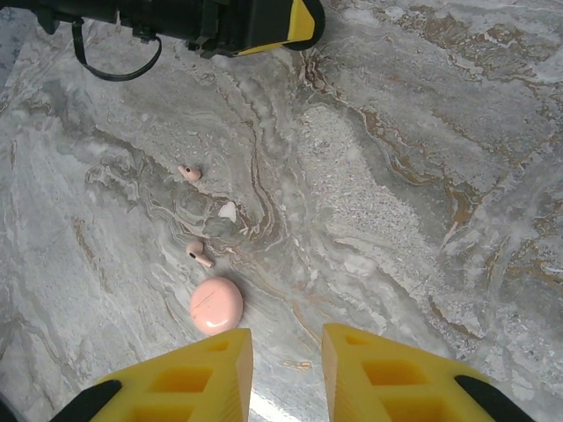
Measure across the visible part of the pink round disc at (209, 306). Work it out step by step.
Actual size ≈ 4.6 cm
Edges: (191, 313), (241, 296)
Size in the image = √((241 - 191)² + (313 - 296)²) = 53 px
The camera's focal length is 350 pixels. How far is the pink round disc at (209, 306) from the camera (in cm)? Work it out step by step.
Distance = focal length · actual size / size in the image = 350 · 4.6 / 53 = 30.4 cm
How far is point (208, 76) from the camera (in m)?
0.381
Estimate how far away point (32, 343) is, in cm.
40.1
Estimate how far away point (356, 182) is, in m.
0.283
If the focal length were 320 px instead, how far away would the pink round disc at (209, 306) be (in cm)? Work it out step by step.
Distance = focal length · actual size / size in the image = 320 · 4.6 / 53 = 27.8 cm
